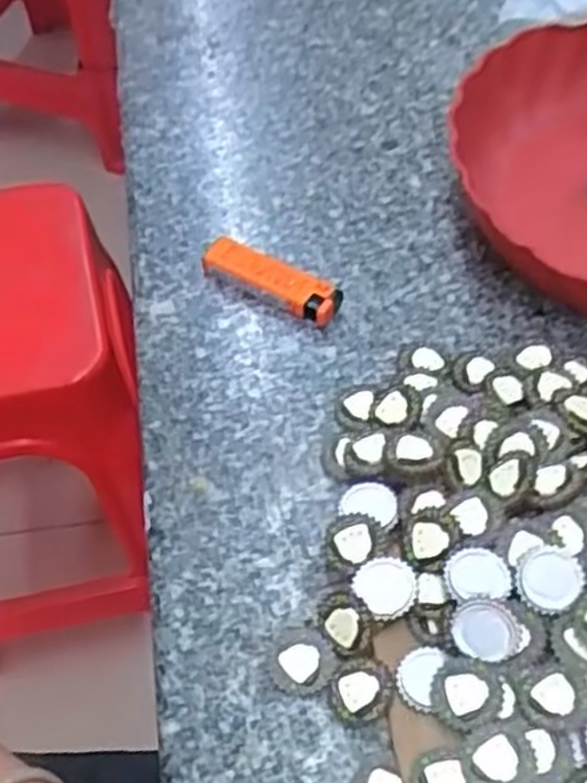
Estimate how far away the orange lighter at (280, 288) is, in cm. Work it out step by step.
Endpoints: (207, 248), (338, 311)
Actual size ≈ 8.0 cm
Size in the image = √((338 - 207)² + (311 - 248)²) = 145 px
Focal length ≈ 870 px
Distance from the camera = focal length · actual size / size in the image = 870 · 8.0 / 145 = 48.0 cm
